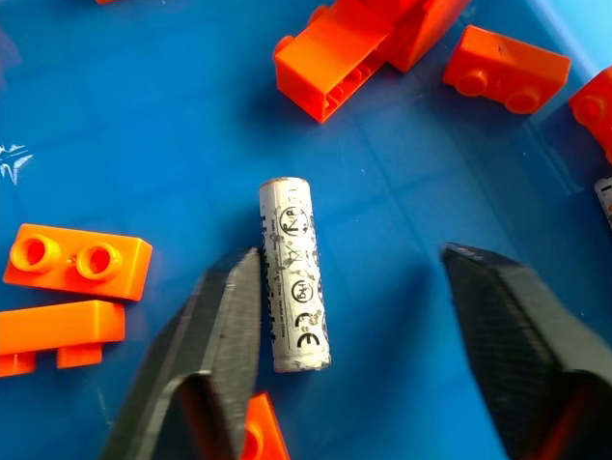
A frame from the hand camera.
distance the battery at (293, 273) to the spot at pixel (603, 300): 3.6 in
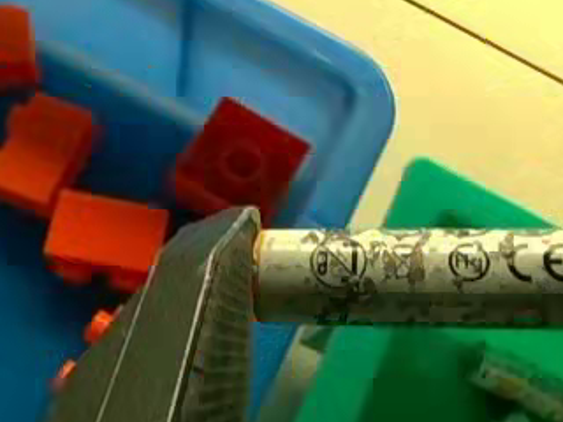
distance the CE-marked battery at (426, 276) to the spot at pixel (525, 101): 8.0 in
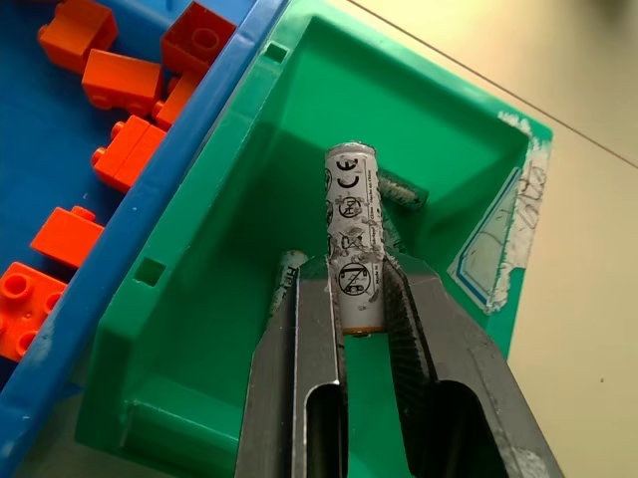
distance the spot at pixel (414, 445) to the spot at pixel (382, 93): 5.8 in
